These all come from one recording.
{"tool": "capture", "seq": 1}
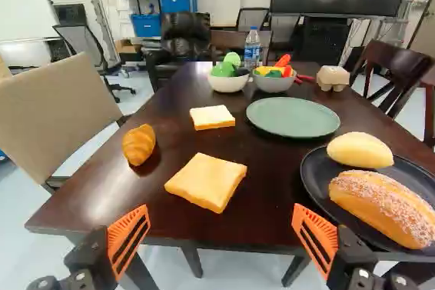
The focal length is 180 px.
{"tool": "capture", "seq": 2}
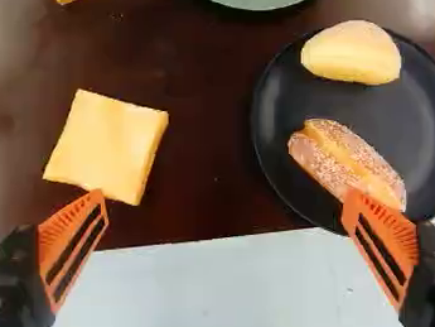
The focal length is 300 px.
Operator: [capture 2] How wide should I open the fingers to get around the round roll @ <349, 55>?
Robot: 6.6 cm
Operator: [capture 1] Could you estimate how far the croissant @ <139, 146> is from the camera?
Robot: 37.8 cm
